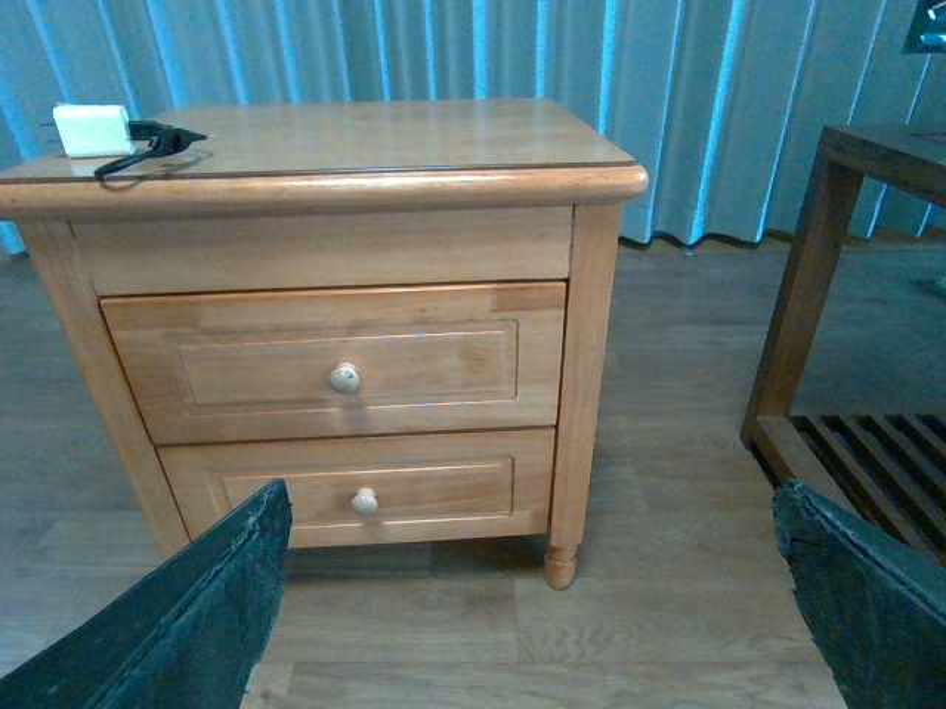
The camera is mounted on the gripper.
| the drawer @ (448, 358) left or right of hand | Left. |
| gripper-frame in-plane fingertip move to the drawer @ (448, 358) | Left by 1.2 inches, then down by 7.2 inches. |
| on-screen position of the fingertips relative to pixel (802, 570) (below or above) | Above. |
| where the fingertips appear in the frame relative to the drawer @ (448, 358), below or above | Below. |
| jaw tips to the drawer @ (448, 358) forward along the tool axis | 14.4 inches. |
